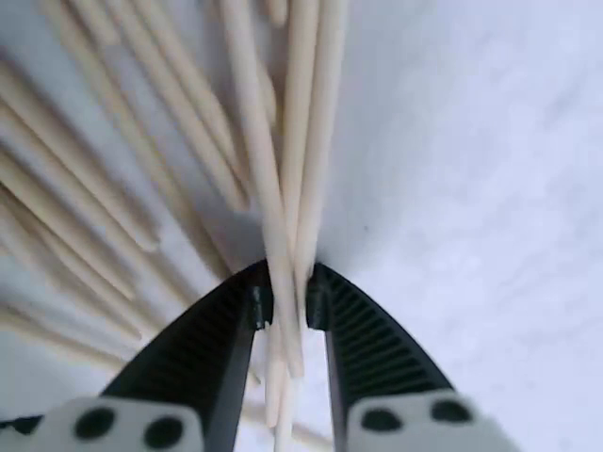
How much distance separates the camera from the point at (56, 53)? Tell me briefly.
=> Roughly 95 millimeters from the viewpoint.
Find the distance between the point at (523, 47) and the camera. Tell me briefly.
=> About 85 millimeters from the camera.
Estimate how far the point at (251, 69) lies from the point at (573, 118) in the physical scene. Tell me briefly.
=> Looks like 69 millimeters.
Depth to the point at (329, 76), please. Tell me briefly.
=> Looks like 90 millimeters.
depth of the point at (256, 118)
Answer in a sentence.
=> The camera is 94 millimeters from the point at (256, 118).
